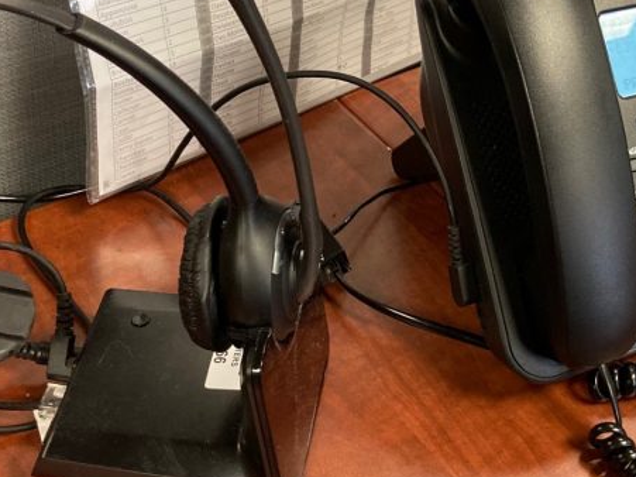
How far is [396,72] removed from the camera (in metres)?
0.80

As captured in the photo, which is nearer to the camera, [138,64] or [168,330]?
[138,64]

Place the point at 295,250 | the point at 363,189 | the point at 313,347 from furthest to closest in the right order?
the point at 363,189 → the point at 313,347 → the point at 295,250

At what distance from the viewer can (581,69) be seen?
1.74ft

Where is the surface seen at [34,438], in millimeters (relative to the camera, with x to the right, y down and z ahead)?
(-142, 100, 604)

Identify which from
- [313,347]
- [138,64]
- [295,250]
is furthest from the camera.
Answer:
[313,347]

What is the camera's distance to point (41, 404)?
1.96ft

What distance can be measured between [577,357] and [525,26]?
0.55 feet

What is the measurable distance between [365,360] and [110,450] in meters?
0.15

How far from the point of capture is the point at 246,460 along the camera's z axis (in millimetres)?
561

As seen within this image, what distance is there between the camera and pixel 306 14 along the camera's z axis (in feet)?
2.33

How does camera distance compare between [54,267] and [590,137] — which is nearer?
[590,137]

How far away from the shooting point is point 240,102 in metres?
0.72

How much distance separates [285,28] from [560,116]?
234 mm

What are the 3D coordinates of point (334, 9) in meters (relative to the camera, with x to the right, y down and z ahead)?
(0.01, -0.14, 0.72)

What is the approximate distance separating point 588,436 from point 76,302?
293 millimetres

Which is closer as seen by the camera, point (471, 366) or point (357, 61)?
point (471, 366)

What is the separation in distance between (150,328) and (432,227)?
0.19 meters

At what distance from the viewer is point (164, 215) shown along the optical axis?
709 millimetres

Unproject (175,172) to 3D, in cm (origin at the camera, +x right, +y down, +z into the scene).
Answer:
(-9, -4, 73)

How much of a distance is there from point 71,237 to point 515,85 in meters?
0.30

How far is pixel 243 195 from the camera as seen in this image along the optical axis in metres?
0.48

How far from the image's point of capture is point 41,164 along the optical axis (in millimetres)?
710
